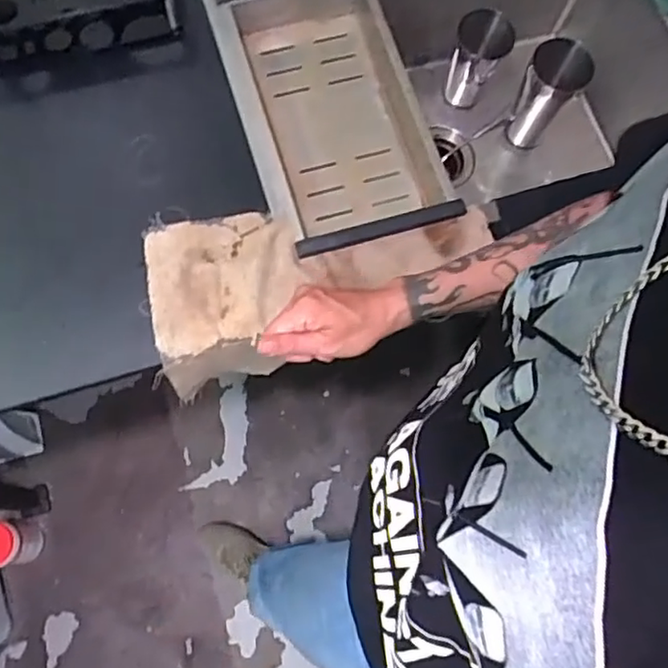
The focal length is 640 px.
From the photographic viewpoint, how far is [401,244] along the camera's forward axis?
0.73 meters

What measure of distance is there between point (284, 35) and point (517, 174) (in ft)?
1.40

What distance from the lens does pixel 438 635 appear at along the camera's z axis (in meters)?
0.41

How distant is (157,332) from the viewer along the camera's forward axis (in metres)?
0.68

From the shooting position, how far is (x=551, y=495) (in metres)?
0.26

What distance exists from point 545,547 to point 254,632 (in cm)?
135.6

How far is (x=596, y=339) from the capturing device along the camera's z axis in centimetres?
26.6

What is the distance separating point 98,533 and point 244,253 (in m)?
1.06

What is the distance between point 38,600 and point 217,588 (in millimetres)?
402

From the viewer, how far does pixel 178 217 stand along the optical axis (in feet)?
2.40

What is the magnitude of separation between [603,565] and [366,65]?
2.504ft

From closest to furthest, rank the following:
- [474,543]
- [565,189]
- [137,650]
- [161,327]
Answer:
[474,543], [161,327], [565,189], [137,650]

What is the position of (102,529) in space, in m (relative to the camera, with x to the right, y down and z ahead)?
(-0.546, 0.461, 1.497)

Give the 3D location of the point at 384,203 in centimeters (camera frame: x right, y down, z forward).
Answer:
(6.4, -16.4, 80.0)

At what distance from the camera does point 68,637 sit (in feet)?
4.67

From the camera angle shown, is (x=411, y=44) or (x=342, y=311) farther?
(x=411, y=44)

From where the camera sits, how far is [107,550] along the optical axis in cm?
149.1

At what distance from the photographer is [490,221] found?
0.75 metres

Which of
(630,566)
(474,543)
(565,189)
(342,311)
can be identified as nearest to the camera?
(630,566)

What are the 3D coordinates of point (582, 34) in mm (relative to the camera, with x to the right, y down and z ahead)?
(381, -460, 974)

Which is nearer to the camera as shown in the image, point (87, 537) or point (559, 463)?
point (559, 463)

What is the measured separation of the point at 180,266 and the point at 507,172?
58.0 cm

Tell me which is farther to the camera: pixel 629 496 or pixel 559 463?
pixel 559 463
